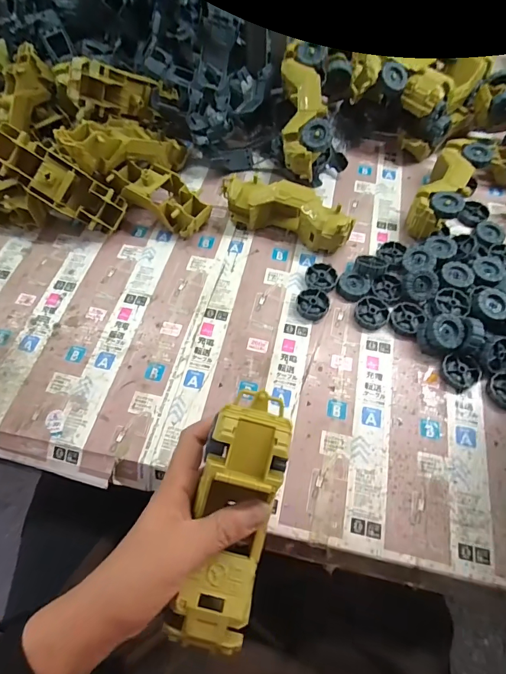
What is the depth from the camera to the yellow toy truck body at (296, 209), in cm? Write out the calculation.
Opposite edges: (222, 190), (352, 230)
Actual size parallel to the image plane ~ 17.6 cm
Size in pixels = sqrt((352 - 222)**2 + (230 - 190)**2) = 136 px
Focal length ~ 390 px
Depth = focal length * actual size / size in pixels = 390 * 17.6 / 136 = 50.5 cm
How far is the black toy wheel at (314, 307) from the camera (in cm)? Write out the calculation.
Opposite edges: (295, 304), (329, 304)
Actual size parallel to the image plane ~ 4.0 cm
Size in pixels = 329 - 295 = 34 px
Depth = focal length * actual size / size in pixels = 390 * 4.0 / 34 = 45.9 cm
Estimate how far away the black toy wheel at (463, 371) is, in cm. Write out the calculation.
Opposite edges: (440, 373), (482, 373)
Actual size parallel to the image plane ~ 4.5 cm
Size in pixels = 482 - 440 = 42 px
Depth = focal length * actual size / size in pixels = 390 * 4.5 / 42 = 41.8 cm
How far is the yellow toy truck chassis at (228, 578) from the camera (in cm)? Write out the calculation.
Opposite edges: (261, 390), (201, 648)
Actual size parallel to the image plane ~ 18.1 cm
Size in pixels = sqrt((261 - 201)**2 + (648 - 390)**2) = 265 px
Depth = focal length * actual size / size in pixels = 390 * 18.1 / 265 = 26.6 cm
